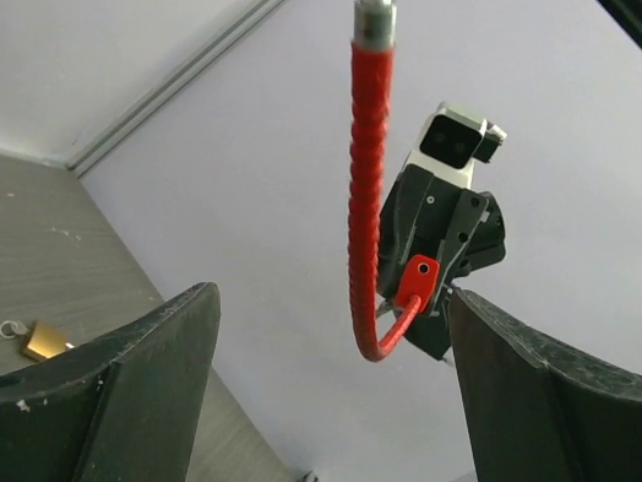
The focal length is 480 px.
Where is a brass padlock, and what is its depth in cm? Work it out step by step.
Location: (43, 341)
Endpoints: (26, 356), (43, 323)
Apparent span = sqrt((43 - 26)^2 + (356 - 323)^2) = 37 px
Physical span: about 4.1 cm
Distance = focal length * physical span / apparent span = 480 * 4.1 / 37 = 53.2 cm
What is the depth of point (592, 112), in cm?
82.4
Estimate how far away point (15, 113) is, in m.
0.719
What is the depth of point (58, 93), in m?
0.744
